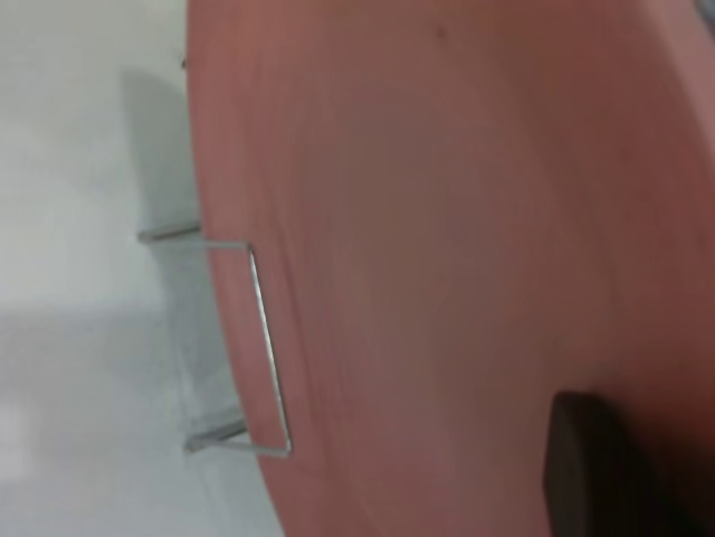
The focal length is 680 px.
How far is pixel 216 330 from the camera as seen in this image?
0.29m

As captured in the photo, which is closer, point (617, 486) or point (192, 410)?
point (617, 486)

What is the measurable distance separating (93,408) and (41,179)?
0.09m

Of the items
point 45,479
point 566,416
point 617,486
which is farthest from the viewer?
point 45,479

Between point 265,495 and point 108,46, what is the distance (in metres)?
0.20

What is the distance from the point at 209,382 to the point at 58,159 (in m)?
0.10

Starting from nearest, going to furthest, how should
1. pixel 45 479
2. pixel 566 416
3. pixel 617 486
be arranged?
pixel 617 486, pixel 566 416, pixel 45 479

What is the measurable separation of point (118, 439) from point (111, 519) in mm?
30

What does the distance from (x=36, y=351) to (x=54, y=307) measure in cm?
1.7

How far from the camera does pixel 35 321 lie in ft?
0.83

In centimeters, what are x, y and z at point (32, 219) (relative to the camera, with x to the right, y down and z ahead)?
(-11.9, -2.0, 25.6)

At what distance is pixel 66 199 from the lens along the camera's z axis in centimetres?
26.2

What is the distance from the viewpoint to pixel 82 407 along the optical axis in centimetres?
26.0

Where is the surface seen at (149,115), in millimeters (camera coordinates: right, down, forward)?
(-83, -65, 279)

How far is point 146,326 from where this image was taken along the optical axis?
0.27 metres

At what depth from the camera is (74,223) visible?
10.34 inches

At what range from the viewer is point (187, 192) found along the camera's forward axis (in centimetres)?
28.4

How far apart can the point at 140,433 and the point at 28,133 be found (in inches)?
4.80

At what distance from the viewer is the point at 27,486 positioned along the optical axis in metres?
0.25

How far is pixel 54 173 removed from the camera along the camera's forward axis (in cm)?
26.0

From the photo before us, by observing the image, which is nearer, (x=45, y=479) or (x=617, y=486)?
(x=617, y=486)

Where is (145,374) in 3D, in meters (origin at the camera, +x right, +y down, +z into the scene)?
(-0.082, 0.040, 0.272)
